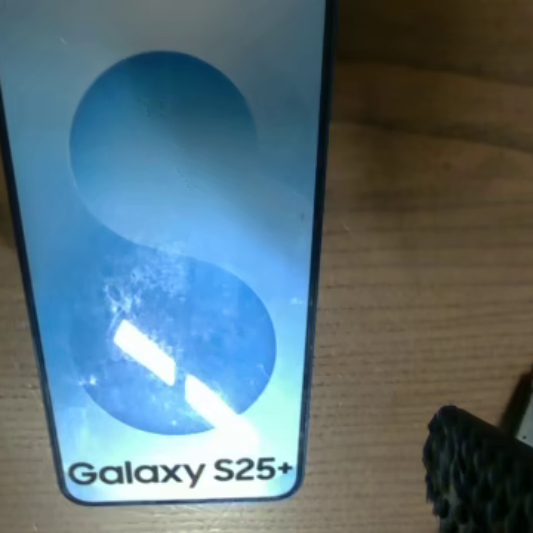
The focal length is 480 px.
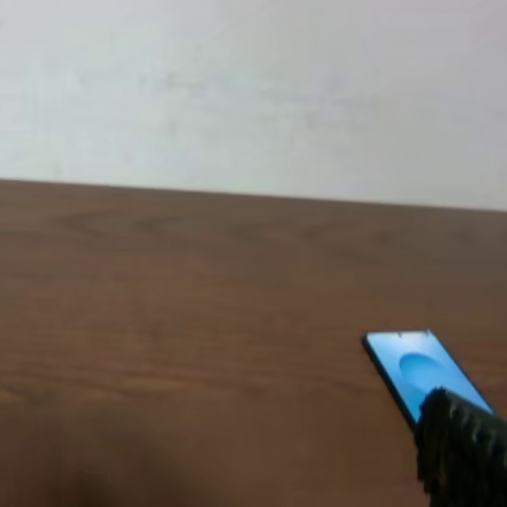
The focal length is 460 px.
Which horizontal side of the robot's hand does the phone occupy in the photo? right
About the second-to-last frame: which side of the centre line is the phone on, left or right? left
